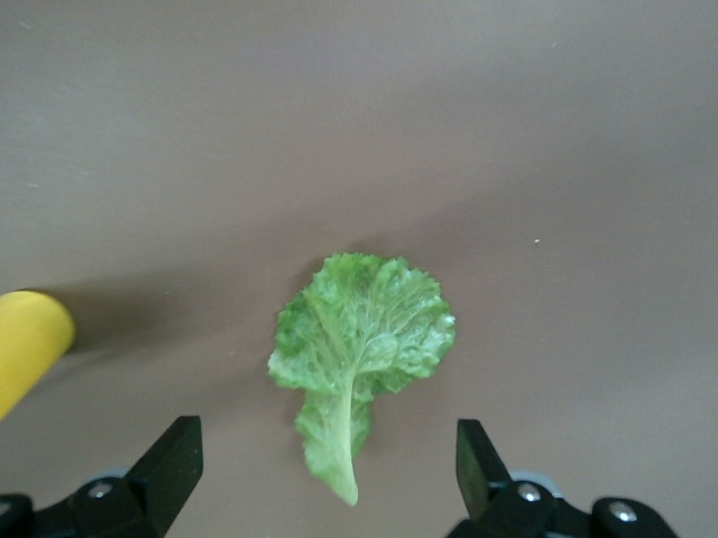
Give an estimate of the distance between the spot at pixel (441, 266) and the spot at pixel (296, 105).
Options: 3.0cm | 6.4cm | 13.5cm
13.5cm
Guess how far the spot at pixel (605, 26) is from the lens.
Options: 36.0cm | 51.8cm | 17.3cm | 24.9cm
24.9cm
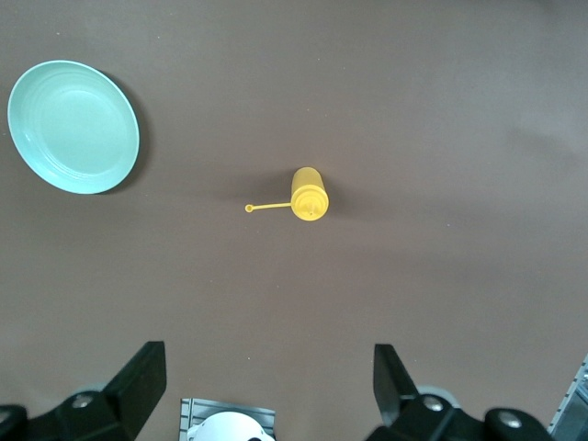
Give an estimate of the distance between the spot at pixel (84, 351) and the spot at pixel (352, 70).
Options: 72.4cm | 115.0cm
72.4cm
Guess how far the spot at pixel (167, 66) is from the lens.
Options: 53.5cm | 117.1cm
53.5cm
